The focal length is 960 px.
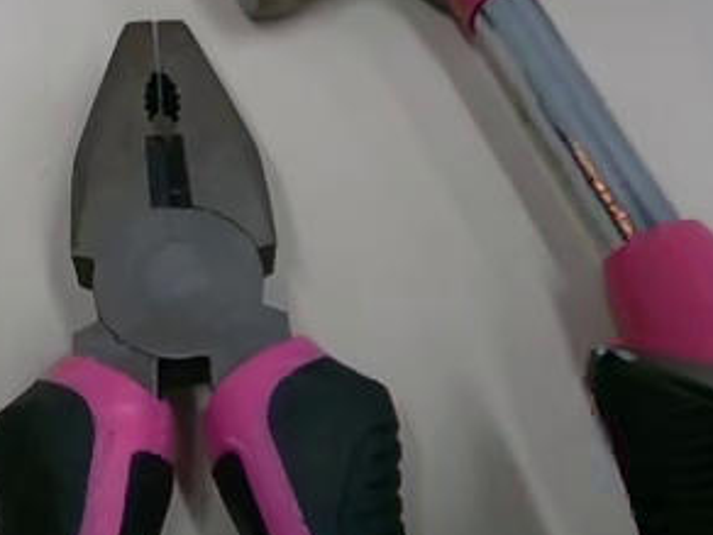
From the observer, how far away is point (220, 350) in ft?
0.385

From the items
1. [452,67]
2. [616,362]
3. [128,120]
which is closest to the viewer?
[616,362]

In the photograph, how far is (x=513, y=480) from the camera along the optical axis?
12.9 centimetres

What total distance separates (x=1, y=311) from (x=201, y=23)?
2.50 inches

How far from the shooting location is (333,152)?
0.156 meters

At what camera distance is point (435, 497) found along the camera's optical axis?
4.97 inches

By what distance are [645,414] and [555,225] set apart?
0.192 feet

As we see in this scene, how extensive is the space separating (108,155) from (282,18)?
5.2 cm

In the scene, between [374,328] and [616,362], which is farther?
[374,328]

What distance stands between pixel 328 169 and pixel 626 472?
0.072m

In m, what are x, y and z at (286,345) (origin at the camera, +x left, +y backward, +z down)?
(0.009, -0.116, 0.009)

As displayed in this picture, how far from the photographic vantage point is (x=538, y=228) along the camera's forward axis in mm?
150

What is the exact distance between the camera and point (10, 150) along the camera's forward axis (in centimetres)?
14.9

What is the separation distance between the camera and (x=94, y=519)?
9.8 cm

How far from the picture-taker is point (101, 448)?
103 millimetres

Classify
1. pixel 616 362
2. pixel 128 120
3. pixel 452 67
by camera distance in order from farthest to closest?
pixel 452 67 > pixel 128 120 > pixel 616 362

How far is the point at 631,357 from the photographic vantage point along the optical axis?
0.101 meters

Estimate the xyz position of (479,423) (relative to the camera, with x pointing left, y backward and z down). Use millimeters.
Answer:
(-16, -132, 21)

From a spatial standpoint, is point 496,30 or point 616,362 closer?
point 616,362

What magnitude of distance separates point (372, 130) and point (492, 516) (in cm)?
6.5

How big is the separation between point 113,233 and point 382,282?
0.041 meters

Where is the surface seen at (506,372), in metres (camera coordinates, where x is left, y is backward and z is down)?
(-0.020, -0.137, 0.015)
